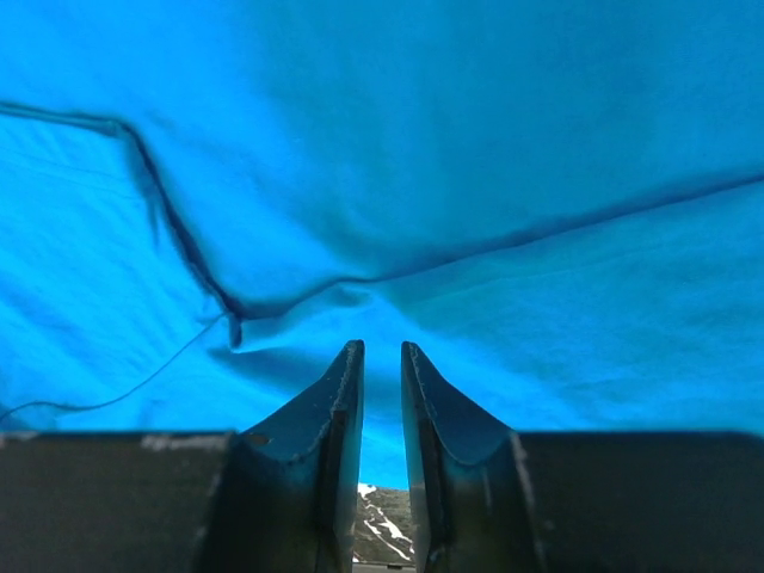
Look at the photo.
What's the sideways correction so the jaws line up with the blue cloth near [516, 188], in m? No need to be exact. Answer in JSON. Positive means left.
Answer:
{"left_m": -0.04}
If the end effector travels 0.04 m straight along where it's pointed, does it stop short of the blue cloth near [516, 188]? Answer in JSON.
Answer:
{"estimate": false}
